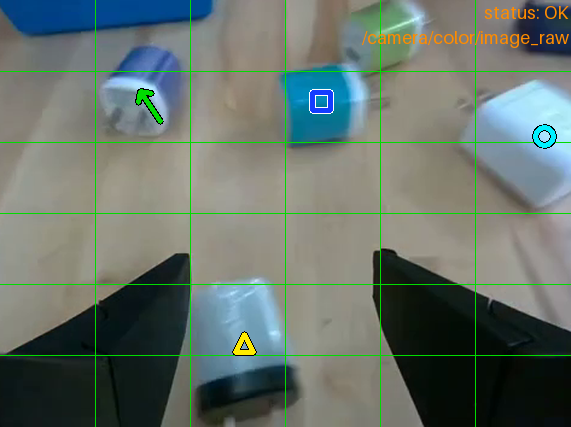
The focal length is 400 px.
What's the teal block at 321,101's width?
About 3.7 cm, judging by the image.
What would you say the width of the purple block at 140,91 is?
It's about 3.8 cm across.
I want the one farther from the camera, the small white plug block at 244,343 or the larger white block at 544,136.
The larger white block, by depth.
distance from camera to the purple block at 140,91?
The depth is 17.7 cm.
